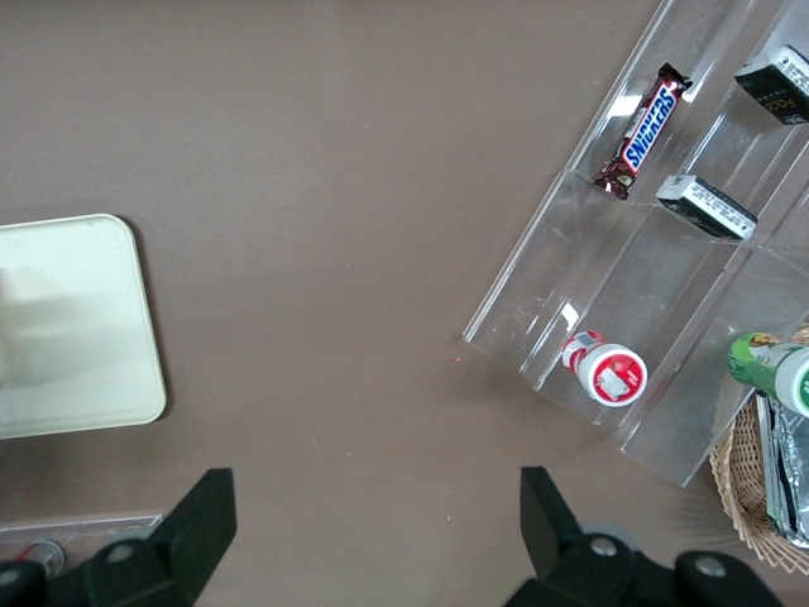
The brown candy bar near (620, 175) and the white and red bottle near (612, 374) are 8.8 inches apart.
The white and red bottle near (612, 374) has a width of 1.9 inches.
